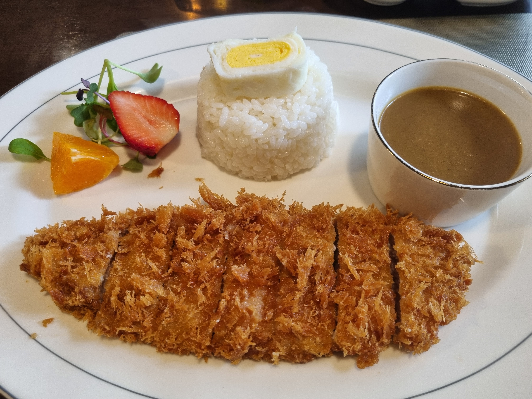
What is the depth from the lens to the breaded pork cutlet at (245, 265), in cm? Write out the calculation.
Edges: (258, 196), (237, 362)
Actual size across the view ≈ 8.0 cm
Apparent size = √((258 − 237)² + (362 − 196)²) = 167 px
Focal length ≈ 400 px
Distance from the camera = focal length × actual size / apparent size = 400 × 8.0 / 167 = 19.2 cm
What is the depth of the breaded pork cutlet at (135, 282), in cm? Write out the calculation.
Edges: (169, 203), (127, 341)
Actual size across the view ≈ 7.0 cm
Apparent size = √((169 − 127)² + (341 − 203)²) = 144 px
Distance from the camera = focal length × actual size / apparent size = 400 × 7.0 / 144 = 19.4 cm
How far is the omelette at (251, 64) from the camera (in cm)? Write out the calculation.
Edges: (215, 70), (307, 58)
Actual size across the view ≈ 5.0 cm
Apparent size = √((307 − 215)² + (70 − 58)²) = 93 px
Distance from the camera = focal length × actual size / apparent size = 400 × 5.0 / 93 = 21.5 cm
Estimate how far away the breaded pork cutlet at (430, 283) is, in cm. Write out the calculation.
Edges: (411, 214), (413, 353)
Actual size across the view ≈ 6.4 cm
Apparent size = √((413 − 411)² + (353 − 214)²) = 139 px
Distance from the camera = focal length × actual size / apparent size = 400 × 6.4 / 139 = 18.4 cm
